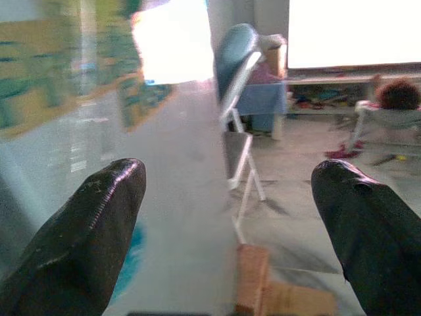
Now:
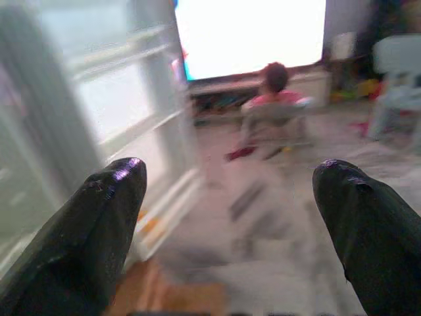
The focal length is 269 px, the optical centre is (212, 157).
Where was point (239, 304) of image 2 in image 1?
out of view
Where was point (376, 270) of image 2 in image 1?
on the gripper
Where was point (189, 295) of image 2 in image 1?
[294, 296]
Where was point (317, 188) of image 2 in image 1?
on the gripper
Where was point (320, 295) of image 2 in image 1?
out of view
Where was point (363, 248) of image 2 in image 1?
on the gripper
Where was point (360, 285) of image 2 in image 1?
on the gripper
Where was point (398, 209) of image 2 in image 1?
on the gripper
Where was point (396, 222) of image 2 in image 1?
on the gripper
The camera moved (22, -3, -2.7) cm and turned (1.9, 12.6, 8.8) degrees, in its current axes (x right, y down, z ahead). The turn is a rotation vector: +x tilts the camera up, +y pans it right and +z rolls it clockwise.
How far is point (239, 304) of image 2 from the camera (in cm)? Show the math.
Match in image 1: out of view, so can't triangulate
Depth ≈ 87.7 cm
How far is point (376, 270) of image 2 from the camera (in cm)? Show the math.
Match in image 1: it moves with the camera, so can't triangulate
Depth ≈ 6.8 cm
